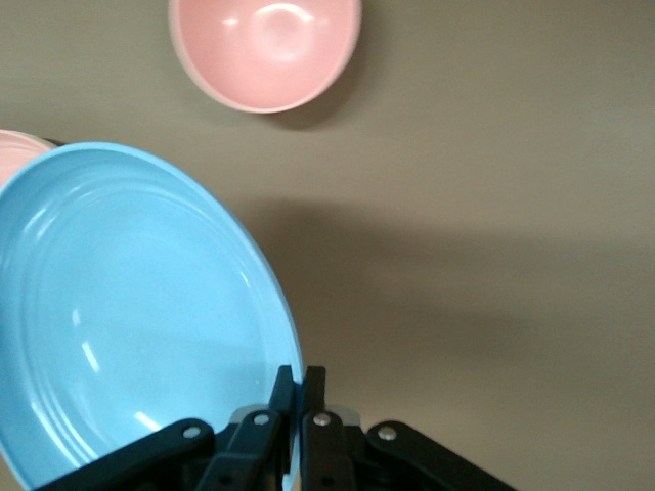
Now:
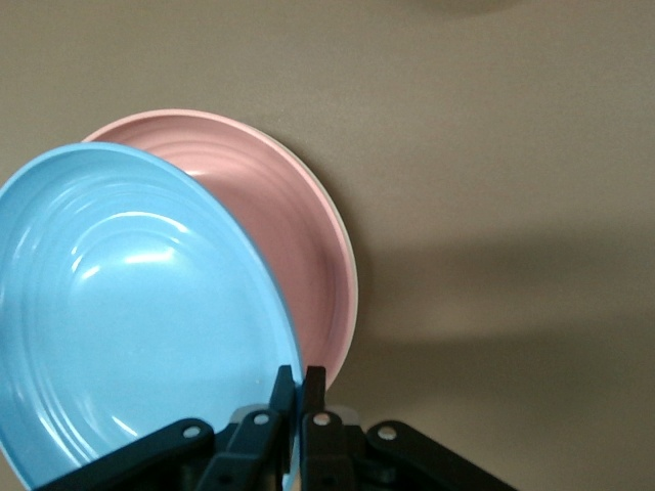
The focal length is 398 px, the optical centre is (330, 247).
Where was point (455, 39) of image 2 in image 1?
[211, 134]
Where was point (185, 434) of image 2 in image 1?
on the gripper
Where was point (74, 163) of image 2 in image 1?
moved
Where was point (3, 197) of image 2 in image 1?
moved
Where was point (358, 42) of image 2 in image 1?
[156, 117]
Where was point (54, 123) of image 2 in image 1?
out of view
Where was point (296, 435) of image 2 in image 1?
on the gripper
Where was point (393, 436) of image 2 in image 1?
on the gripper
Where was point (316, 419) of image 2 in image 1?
on the gripper
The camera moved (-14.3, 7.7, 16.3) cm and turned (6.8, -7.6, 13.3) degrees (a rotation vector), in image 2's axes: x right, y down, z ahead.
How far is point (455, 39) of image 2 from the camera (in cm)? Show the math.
Same point in image 1: (211, 134)
Lens distortion: small
With the camera's turn undone = (211, 134) rotated by (-6.8, 7.6, -13.3) degrees = (252, 209)
Disparity in x = 252 - 455 = -203 px
Pixels from centre = 252 - 330 = -78 px
Depth = (focal length * move right - pixels from centre * move ahead) / disparity = (398 * (-14.3) - (-78) * 16.3) / (-203) = (-5691.4 - (-1271.4)) / (-203) = -4420 / (-203) = 21.8 cm
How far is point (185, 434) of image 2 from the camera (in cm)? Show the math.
Same point in image 1: it moves with the camera, so can't triangulate
Estimated depth ~ 10.8 cm
